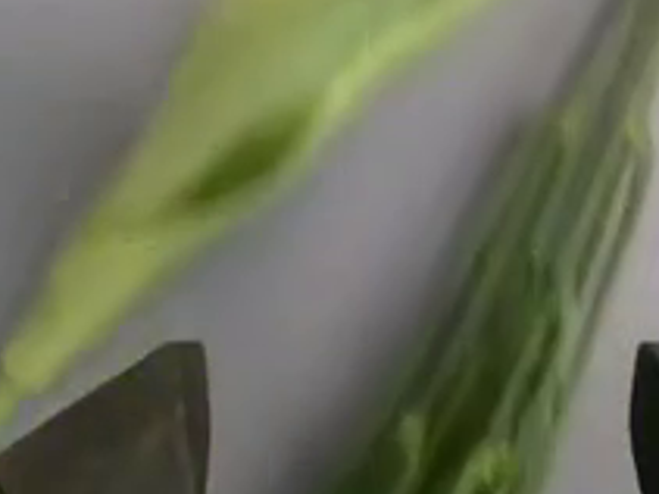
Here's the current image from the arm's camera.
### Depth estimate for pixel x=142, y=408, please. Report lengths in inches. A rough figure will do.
About 3 inches

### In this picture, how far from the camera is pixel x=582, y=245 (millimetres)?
About 151 millimetres

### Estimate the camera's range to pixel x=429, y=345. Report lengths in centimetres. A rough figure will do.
About 16 centimetres

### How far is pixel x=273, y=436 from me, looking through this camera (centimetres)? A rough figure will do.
About 16 centimetres

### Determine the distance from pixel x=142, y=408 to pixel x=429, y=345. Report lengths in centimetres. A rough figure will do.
About 8 centimetres

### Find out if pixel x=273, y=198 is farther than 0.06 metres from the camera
Yes

